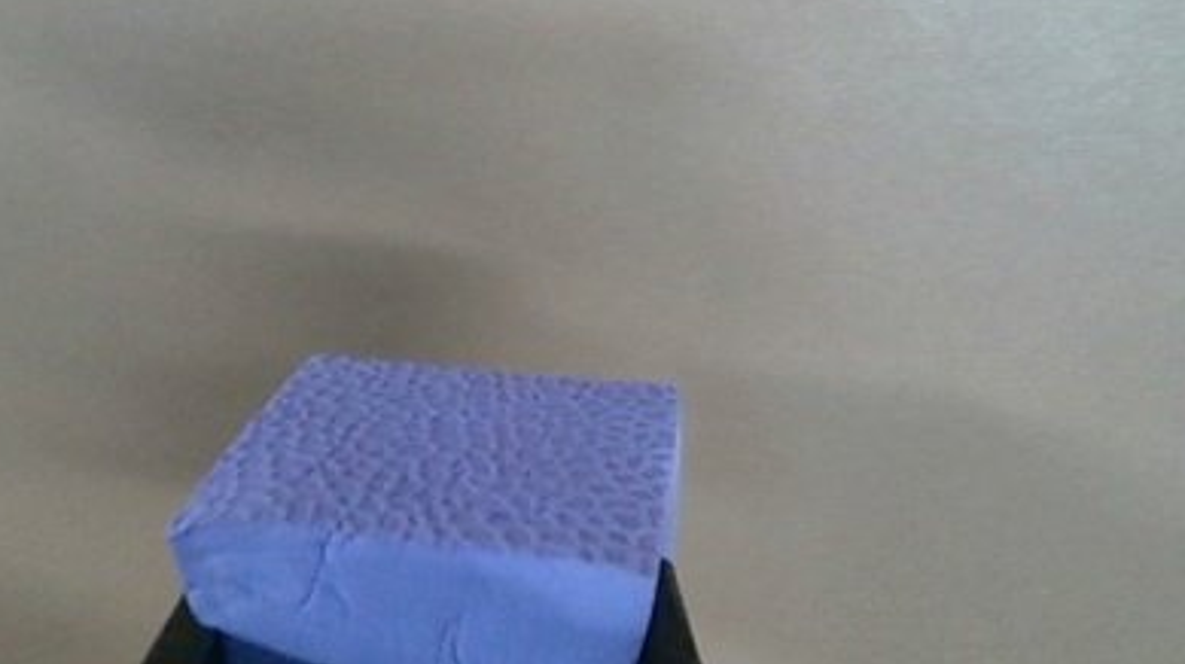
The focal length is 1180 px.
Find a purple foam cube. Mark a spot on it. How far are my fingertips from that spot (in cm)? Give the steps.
Where the fingertips would meet: pixel (435, 613), depth ~ 16.4 cm
Purple foam cube: pixel (449, 537), depth ~ 13.1 cm
Ahead = object depth - fingertip depth = 13.1 - 16.4 = -3.3 cm
Right of the fingertips ~ 0.4 cm
Down from the fingertips ~ -2.1 cm
Distance = sqrt(ahead**2 + right**2 + down**2) = sqrt((-3.3)**2 + 0.4**2 + (-2.1)**2) = 3.9 cm
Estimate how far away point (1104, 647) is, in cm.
28.2
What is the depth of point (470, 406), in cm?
16.6
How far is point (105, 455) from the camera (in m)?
0.313
